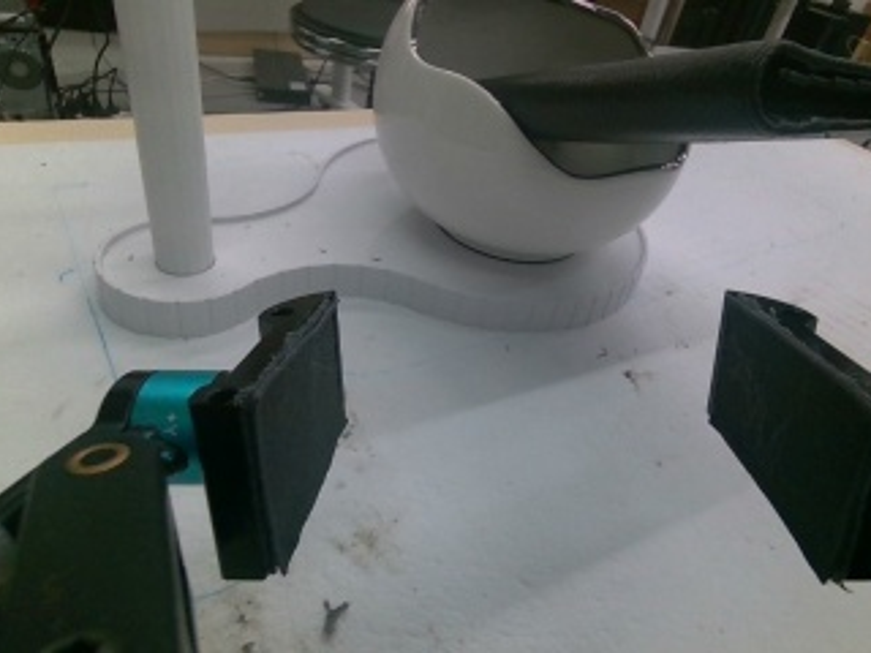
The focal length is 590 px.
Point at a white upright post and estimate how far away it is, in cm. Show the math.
Location: (164, 134)
Edges: (137, 140), (202, 134)
Size in pixels = √((202 - 137)² + (140 - 134)²) = 65 px
Physical size ≈ 1.9 cm
Depth = focal length · physical size / size in pixels = 590 · 1.9 / 65 = 17.2 cm
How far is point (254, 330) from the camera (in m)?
0.216
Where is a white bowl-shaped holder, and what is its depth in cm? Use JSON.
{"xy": [499, 175], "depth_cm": 21.3}
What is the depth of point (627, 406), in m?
0.224
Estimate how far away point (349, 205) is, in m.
0.274
